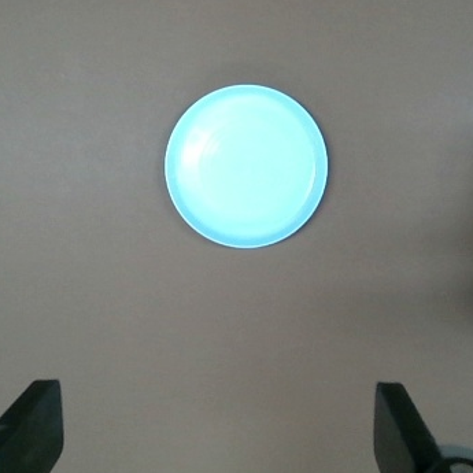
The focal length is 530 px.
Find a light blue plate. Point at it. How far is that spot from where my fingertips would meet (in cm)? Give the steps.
Where the fingertips would meet: pixel (217, 412), depth: about 16.4 cm
Light blue plate: pixel (247, 165), depth: about 61.8 cm
Forward = object depth - fingertip depth = 61.8 - 16.4 = 45.4 cm
Right of the fingertips: about 0.6 cm
Down from the fingertips: about -11.6 cm
Distance = sqrt(forward^2 + right^2 + down^2) = sqrt(45.4^2 + 0.6^2 + (-11.6)^2) = 46.9 cm
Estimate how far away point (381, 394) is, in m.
0.145
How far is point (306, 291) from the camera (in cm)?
63.1
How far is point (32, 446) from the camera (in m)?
0.131
